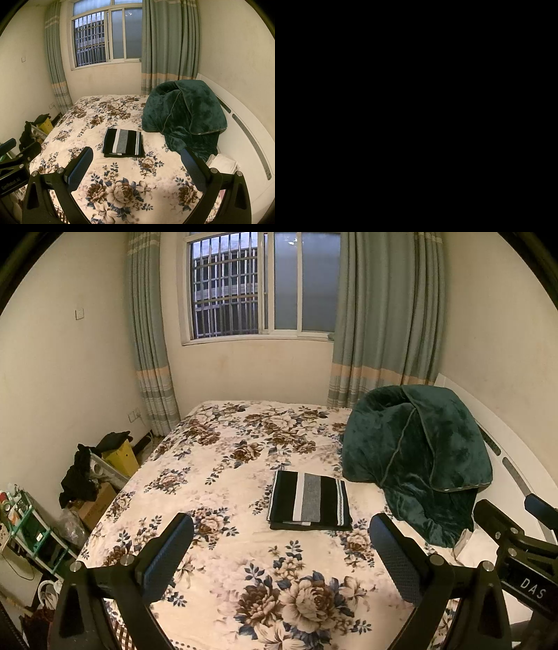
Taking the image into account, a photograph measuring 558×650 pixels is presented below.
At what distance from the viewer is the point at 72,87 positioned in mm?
1742

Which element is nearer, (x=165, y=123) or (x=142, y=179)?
(x=142, y=179)

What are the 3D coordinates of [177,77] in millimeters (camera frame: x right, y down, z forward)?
(604, -589, 1432)

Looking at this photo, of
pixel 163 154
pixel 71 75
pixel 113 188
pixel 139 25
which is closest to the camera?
pixel 113 188

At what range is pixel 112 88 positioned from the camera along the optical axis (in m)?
1.724

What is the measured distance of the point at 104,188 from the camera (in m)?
0.528

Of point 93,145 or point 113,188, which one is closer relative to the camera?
point 113,188

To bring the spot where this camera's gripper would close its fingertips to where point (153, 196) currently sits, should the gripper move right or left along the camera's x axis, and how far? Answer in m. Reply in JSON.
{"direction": "right", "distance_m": 0.096}

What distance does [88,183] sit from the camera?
1.761ft

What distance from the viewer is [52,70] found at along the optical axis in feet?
4.449

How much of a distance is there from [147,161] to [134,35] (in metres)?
1.648

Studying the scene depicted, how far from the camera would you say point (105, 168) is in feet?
2.139

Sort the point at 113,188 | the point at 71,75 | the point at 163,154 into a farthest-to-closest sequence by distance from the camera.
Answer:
the point at 71,75 → the point at 163,154 → the point at 113,188

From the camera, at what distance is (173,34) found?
1076 millimetres

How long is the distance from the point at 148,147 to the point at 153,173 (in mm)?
226

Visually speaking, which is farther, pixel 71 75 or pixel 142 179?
pixel 71 75

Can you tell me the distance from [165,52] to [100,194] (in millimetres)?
1688

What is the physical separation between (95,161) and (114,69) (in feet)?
4.484

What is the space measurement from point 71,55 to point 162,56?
5.218ft

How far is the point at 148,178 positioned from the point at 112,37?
73.70 inches

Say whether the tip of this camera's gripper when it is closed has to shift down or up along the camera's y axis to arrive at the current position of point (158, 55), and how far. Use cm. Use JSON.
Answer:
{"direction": "up", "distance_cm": 91.0}

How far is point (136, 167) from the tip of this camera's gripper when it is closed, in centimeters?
62.4

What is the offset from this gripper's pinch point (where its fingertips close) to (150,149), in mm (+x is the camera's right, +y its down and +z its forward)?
(110, 218, 663)

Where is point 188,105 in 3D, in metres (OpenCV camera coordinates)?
(0.454, -0.095, 0.841)

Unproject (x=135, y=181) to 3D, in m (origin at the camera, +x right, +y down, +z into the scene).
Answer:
(-0.005, 0.411, 0.584)

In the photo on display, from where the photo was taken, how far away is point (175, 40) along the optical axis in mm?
1128

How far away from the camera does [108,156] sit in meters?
0.731
